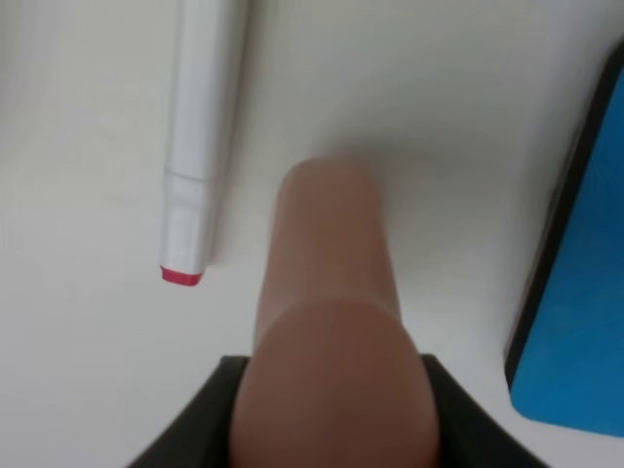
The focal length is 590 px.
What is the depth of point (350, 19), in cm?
14.8
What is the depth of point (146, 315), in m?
0.200
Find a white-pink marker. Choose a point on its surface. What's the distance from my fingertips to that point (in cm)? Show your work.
Where the fingertips would meet: pixel (334, 388), depth ≈ 12.0 cm
White-pink marker: pixel (213, 24), depth ≈ 14.2 cm
Forward = object depth - fingertip depth = 14.2 - 12.0 = 2.2 cm
Right of the fingertips ≈ -2.8 cm
Down from the fingertips ≈ -8.1 cm
Distance = sqrt(forward^2 + right^2 + down^2) = sqrt(2.2^2 + (-2.8)^2 + (-8.1)^2) = 8.8 cm
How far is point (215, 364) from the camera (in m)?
0.204
